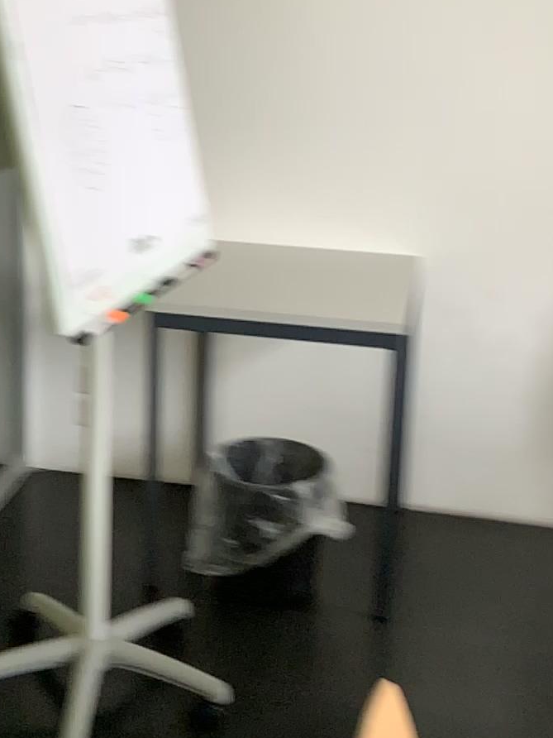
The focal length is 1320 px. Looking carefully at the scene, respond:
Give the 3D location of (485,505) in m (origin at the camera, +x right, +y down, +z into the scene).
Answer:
(0.57, 0.37, 3.72)

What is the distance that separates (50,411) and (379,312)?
127 cm

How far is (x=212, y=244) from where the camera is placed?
3.23 meters

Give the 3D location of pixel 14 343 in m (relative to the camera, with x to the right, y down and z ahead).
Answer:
(-0.76, -0.07, 3.84)

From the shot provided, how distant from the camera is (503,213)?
3441 mm

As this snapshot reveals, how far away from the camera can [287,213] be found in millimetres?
3528

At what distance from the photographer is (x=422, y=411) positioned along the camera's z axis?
3648 millimetres

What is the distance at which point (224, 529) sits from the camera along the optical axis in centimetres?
321

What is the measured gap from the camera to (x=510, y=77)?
3322 millimetres

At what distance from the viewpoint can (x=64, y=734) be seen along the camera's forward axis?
2649mm

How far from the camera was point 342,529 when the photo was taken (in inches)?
143

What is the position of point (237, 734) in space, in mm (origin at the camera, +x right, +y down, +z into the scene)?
(-80, 721, 2742)

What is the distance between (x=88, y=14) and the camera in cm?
238
